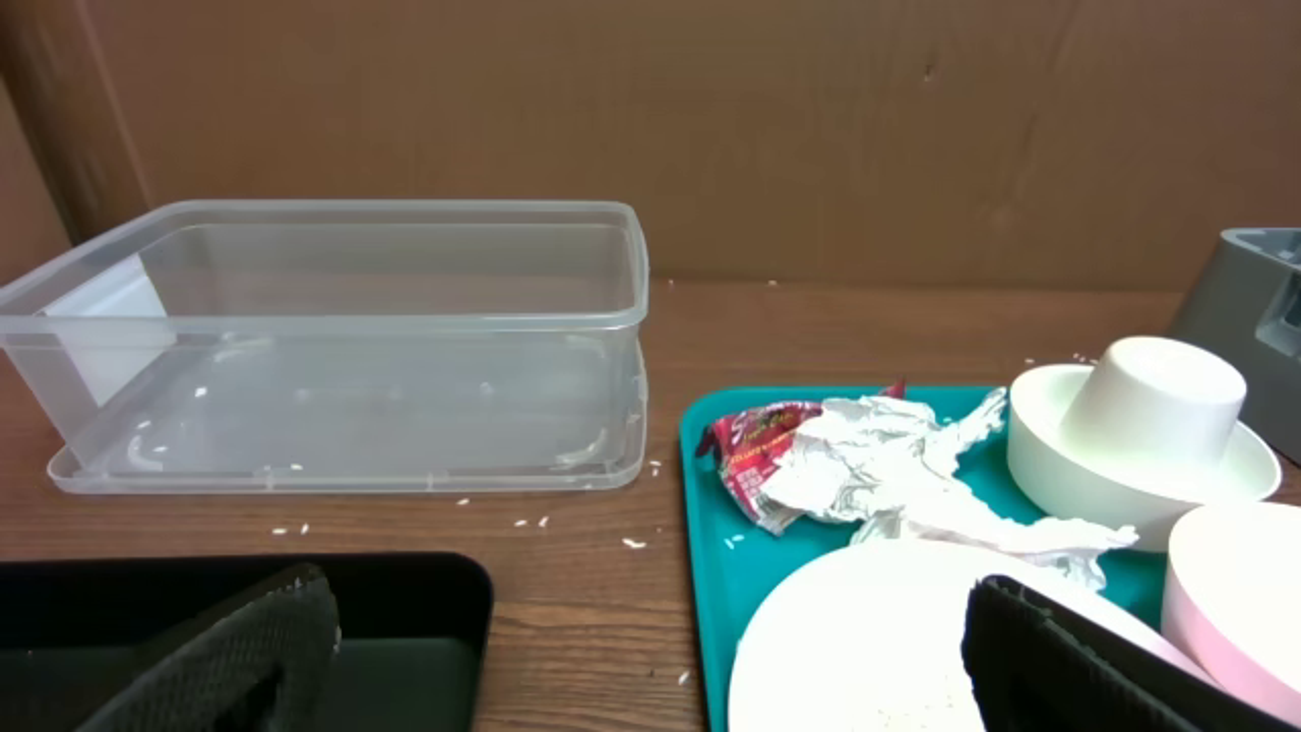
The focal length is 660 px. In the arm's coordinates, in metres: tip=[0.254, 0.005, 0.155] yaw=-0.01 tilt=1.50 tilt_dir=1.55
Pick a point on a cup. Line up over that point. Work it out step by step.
Cup: at (1159, 397)
Going straight down, the gripper lands: below the image
Offset right in the image ≈ 0.238 m
Offset up in the image ≈ 0.188 m
Image right, in the arm's axes = (cos(yaw), sin(yaw)) = (cos(-0.01), sin(-0.01)) = (1.000, -0.010)
Image up, in the arm's axes = (-sin(yaw), cos(yaw)) = (0.010, 1.000)
Move = offset right × image right + offset up × image up = 0.238 × (1.000, -0.010) + 0.188 × (0.010, 1.000) = (0.240, 0.186) m
New position = tip + move = (0.254, 0.005) + (0.240, 0.186) = (0.494, 0.191) m
Distance to move = √(0.240² + 0.186²) = 0.304 m
Lined up before the move (within 0.02 m)? 0.304 ≥ 0.02, so no
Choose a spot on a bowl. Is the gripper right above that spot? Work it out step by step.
Bowl: at (1076, 472)
Going straight down, the gripper lands: below the image
Offset right in the image ≈ 0.204 m
Offset up in the image ≈ 0.176 m
Image right, in the arm's axes = (cos(yaw), sin(yaw)) = (cos(-0.01), sin(-0.01)) = (1.000, -0.010)
Image up, in the arm's axes = (-sin(yaw), cos(yaw)) = (0.010, 1.000)
Move = offset right × image right + offset up × image up = 0.204 × (1.000, -0.010) + 0.176 × (0.010, 1.000) = (0.206, 0.174) m
New position = tip + move = (0.254, 0.005) + (0.206, 0.174) = (0.460, 0.179) m
Distance to move = √(0.206² + 0.174²) = 0.270 m
Lined up (within 0.02 m)? 0.270 ≥ 0.02, so no
